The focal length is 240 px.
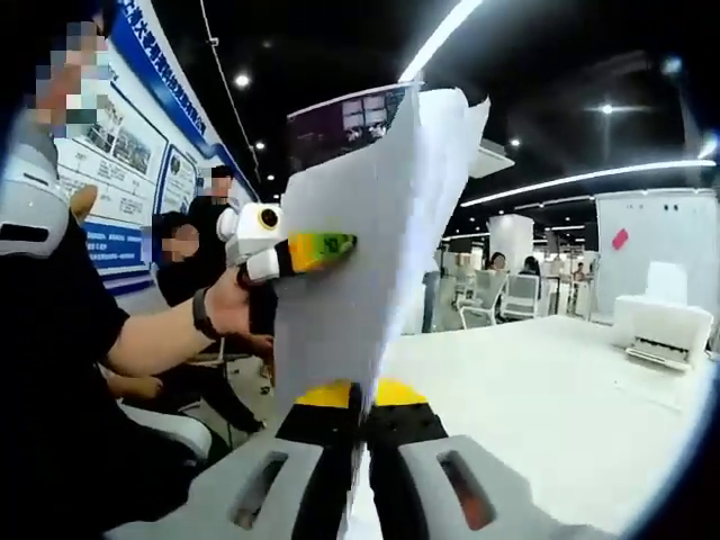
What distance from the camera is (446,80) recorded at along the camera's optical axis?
5.823 feet

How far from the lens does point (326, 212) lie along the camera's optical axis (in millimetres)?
173

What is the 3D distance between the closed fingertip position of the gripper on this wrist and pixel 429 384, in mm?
285

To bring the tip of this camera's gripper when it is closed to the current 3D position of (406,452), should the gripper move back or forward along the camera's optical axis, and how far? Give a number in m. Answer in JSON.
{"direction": "back", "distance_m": 0.074}

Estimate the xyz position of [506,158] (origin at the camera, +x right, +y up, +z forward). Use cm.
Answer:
(206.7, 162.9, 258.8)

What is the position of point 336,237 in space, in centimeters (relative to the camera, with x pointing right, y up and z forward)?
(-1.6, 2.3, 15.5)

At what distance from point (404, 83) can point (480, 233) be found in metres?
5.918

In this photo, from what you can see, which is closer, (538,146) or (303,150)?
(303,150)

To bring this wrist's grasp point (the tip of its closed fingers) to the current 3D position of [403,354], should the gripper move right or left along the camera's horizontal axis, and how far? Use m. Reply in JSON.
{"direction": "right", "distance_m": 0.082}

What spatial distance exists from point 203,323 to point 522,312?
3014mm

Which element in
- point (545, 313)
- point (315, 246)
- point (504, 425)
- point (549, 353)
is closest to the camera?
point (315, 246)

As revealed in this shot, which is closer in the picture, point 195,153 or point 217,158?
point 195,153

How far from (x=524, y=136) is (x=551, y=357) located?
11.208 ft

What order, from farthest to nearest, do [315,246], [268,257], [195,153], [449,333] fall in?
[195,153]
[449,333]
[268,257]
[315,246]

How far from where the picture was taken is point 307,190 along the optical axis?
0.183 meters

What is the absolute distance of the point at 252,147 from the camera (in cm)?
333.5

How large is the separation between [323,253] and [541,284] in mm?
3684

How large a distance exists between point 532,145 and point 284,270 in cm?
393.6

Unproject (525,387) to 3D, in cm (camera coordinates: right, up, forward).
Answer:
(28.7, -19.8, 30.1)

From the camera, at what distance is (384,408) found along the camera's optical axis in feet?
0.268

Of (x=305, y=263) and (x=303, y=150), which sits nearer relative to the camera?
(x=305, y=263)

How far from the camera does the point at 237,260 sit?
0.219m

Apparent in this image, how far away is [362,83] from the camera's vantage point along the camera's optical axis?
78.89 inches

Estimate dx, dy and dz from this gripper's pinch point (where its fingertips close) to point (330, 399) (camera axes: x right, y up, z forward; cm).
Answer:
(-2.4, 0.2, -3.8)

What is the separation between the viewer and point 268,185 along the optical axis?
461.2cm

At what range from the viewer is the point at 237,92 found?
74.63 inches

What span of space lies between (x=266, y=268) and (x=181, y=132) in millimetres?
2306
